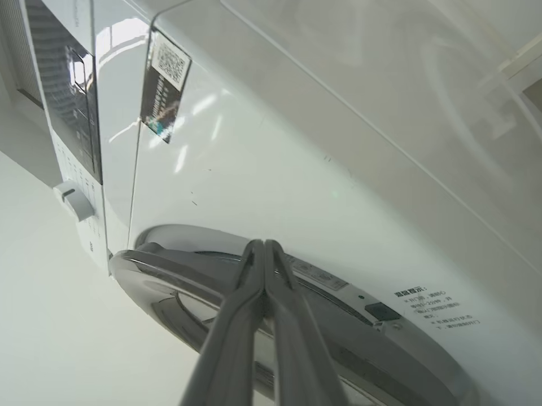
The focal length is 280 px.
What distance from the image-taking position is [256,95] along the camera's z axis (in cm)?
13.9

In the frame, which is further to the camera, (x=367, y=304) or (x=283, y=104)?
(x=367, y=304)

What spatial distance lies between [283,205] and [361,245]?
5.1cm

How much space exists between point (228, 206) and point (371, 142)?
10.2 centimetres

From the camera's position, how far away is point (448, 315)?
17.8 centimetres

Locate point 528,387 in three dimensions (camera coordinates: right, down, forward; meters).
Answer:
(0.182, 0.131, 0.197)

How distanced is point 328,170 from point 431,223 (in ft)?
0.210

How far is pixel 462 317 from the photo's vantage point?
174 millimetres

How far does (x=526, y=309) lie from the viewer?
0.536ft

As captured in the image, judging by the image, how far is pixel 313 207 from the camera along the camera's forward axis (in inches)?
6.53

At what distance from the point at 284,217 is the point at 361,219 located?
0.049m

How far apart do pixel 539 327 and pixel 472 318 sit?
0.035 metres

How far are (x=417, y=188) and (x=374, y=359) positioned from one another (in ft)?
0.383

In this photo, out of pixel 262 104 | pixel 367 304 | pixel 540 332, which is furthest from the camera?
pixel 367 304

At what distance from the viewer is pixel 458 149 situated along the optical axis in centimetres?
18.7

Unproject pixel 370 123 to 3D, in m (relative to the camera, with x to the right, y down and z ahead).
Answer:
(0.056, -0.045, 0.162)

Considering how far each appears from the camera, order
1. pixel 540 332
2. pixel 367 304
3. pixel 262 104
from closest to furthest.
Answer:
pixel 262 104 < pixel 540 332 < pixel 367 304

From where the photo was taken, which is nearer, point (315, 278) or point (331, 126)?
point (331, 126)

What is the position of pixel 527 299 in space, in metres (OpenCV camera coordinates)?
(0.150, 0.057, 0.166)

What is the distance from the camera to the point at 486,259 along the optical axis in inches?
6.46

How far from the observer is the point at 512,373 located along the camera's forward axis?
0.192 meters

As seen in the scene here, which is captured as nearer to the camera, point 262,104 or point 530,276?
point 262,104

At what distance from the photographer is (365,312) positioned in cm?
24.7
